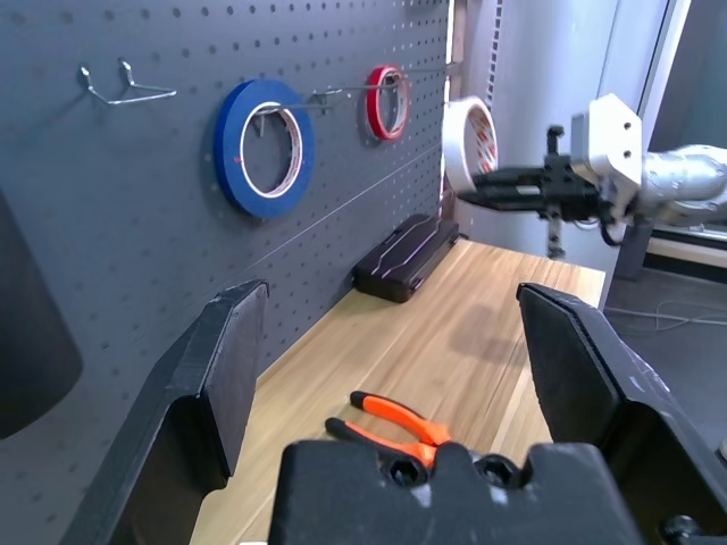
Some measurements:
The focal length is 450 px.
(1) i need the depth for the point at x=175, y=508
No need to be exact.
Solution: 8 cm
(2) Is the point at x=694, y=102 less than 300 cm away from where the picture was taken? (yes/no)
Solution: Yes
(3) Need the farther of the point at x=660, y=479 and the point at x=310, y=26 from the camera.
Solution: The point at x=310, y=26
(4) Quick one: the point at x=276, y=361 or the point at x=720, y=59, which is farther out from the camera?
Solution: The point at x=720, y=59
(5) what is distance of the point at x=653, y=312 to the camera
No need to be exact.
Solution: 147 cm
